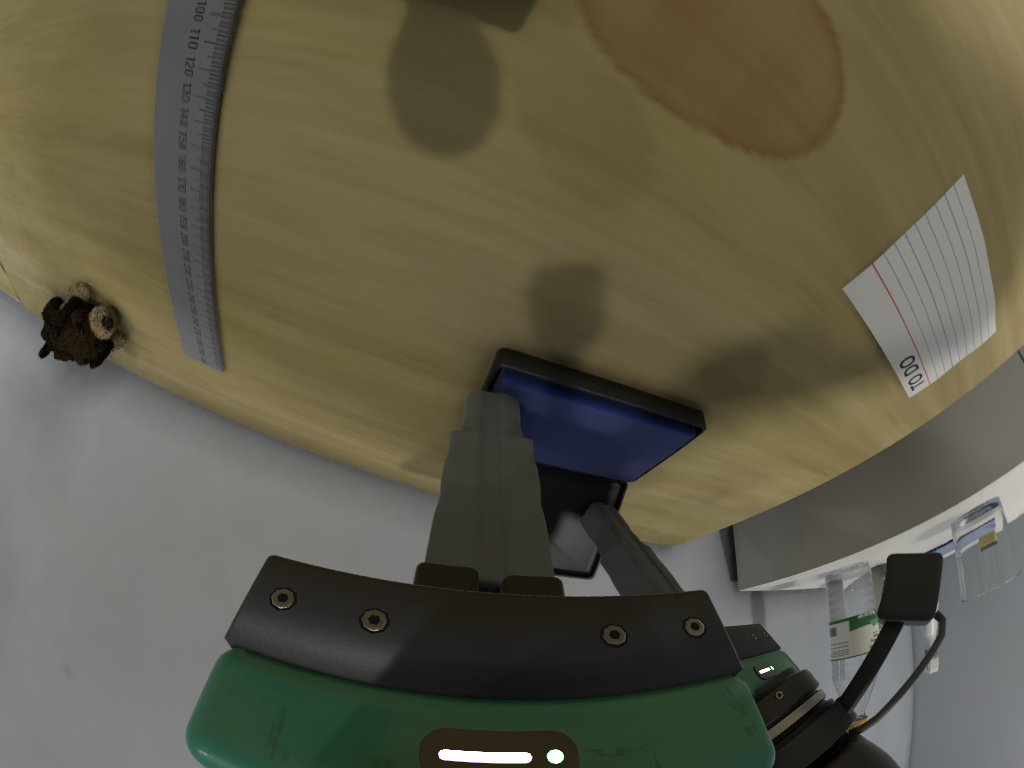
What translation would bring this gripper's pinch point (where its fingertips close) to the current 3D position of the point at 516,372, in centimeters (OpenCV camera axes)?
(1.1, -1.6, -0.6)

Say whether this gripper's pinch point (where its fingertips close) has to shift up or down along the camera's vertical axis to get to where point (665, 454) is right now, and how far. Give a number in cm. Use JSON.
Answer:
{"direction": "down", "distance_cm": 2.6}

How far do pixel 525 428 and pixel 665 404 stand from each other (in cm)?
6.7

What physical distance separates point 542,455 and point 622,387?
0.198 feet

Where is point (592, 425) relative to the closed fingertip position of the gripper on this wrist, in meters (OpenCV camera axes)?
(0.046, 0.008, 0.009)

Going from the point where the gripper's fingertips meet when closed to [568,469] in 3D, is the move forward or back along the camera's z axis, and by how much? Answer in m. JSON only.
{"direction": "forward", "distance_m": 0.055}

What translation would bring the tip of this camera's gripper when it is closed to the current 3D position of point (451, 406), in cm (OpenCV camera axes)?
(-2.3, 0.1, 3.5)

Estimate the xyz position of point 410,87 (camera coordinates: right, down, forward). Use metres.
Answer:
(-0.028, -0.081, 0.083)

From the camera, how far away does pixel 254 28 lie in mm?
62

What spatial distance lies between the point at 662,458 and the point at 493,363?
10.6 centimetres

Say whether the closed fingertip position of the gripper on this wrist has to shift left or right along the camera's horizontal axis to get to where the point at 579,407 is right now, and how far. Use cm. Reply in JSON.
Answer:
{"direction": "right", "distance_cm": 3.8}

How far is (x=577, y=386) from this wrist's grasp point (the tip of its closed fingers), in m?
0.038

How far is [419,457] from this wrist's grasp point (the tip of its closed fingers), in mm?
111

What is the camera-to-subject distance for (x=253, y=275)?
0.141 meters

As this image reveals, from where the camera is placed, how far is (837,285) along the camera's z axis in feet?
0.363

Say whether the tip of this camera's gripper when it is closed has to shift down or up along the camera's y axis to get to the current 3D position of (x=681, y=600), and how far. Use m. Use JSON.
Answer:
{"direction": "down", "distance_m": 0.028}

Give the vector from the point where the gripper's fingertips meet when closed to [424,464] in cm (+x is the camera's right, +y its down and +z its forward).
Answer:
(-5.2, 4.5, 9.7)

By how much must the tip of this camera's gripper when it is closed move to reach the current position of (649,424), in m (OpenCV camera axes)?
(0.072, 0.008, 0.004)

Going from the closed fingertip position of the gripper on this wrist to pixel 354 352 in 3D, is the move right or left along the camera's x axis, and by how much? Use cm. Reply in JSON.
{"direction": "left", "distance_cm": 6.6}

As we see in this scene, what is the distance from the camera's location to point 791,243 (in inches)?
4.07
